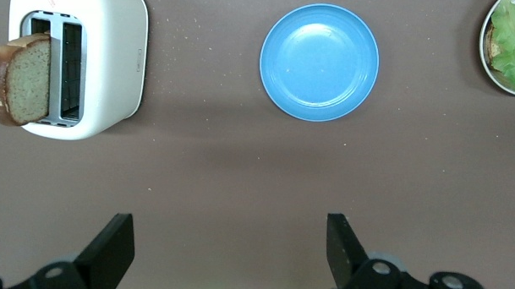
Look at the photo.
- Sweeping sideways from the photo's centre, which direction gets you to the edge without ever passing the toaster, right or left?
- right
- Should a rope on the toaster be pulled leftwards to centre it in the frame?
- no
